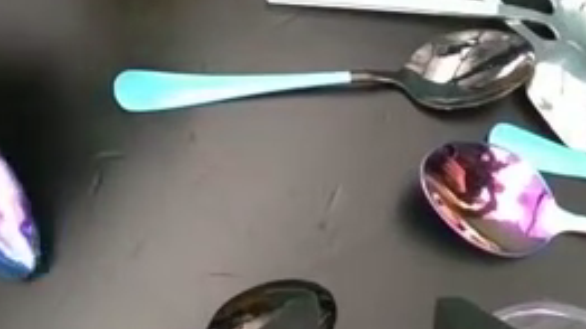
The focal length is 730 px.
### how far away is the teal-handled spoon located at [312, 81] from the camera in this shot
Approximately 301 mm.

### I want to know how far the surface at [155, 16] is from the camera.
It's roughly 311 mm from the lens.

### Are the camera and the surface at [146, 142] separated by more than 200 mm? (yes/no)
yes

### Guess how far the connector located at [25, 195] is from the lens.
I'd need a view that shows the connector, and this one doesn't.

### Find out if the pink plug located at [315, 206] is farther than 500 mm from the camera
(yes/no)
There isn't a pink plug in this view.

### Is there a purple-bowled spoon in this image? (yes/no)
yes

